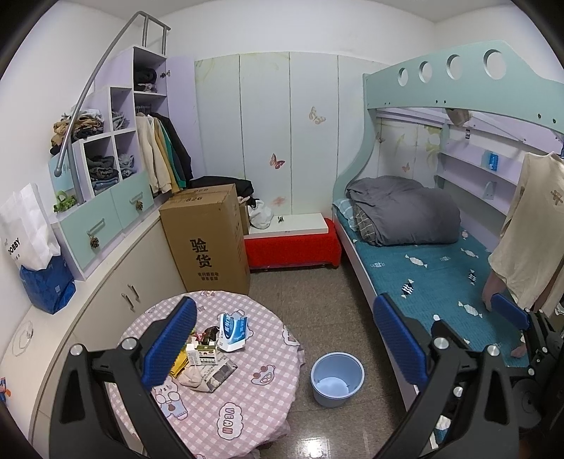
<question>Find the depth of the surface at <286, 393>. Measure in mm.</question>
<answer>Its depth is about 399 mm.</answer>
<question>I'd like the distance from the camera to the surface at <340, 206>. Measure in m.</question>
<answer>The camera is 1.826 m from the surface at <340, 206>.</answer>
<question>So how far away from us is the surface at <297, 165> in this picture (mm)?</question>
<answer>Approximately 1772 mm.</answer>
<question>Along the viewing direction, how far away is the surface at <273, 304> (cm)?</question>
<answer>It's roughly 157.3 cm from the lens.</answer>
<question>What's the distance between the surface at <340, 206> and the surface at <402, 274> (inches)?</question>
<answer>It comes to 34.7 in.</answer>
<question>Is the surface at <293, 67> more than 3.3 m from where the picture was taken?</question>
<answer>nope</answer>
